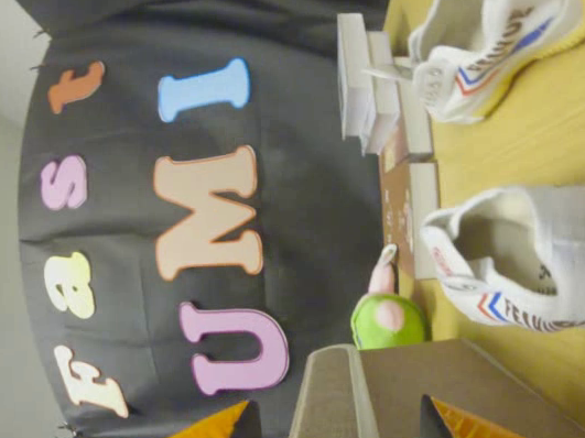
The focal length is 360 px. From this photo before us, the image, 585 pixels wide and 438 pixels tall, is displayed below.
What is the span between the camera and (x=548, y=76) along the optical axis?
0.169 m

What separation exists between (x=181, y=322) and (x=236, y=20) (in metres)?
1.000

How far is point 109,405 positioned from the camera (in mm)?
965

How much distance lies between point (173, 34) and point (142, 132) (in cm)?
36.8

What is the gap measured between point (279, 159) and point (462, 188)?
1.999ft

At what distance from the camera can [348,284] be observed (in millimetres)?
874

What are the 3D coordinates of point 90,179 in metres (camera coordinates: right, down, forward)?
(-0.611, -0.154, 0.971)

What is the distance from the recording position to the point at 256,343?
89.8 cm

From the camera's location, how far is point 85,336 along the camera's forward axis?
970 millimetres

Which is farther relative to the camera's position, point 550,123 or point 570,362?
point 550,123

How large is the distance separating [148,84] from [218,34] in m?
0.258

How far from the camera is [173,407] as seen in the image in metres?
0.930

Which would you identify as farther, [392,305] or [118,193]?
[118,193]

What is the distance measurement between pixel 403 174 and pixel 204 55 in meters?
0.775

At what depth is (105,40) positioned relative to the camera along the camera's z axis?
0.969 meters

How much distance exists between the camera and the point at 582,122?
5.76 inches

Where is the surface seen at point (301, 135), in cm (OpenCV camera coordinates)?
(1.8, -24.1, 88.8)

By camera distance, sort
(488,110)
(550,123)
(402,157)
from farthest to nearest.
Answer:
(402,157), (488,110), (550,123)

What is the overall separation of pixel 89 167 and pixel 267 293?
69.2cm

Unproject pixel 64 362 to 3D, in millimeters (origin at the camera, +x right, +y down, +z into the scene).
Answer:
(-825, 527, 986)

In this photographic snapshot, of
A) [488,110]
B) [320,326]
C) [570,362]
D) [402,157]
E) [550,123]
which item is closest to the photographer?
[570,362]

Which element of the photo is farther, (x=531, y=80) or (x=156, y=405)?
(x=156, y=405)

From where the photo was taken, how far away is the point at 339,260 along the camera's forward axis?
87.8 cm
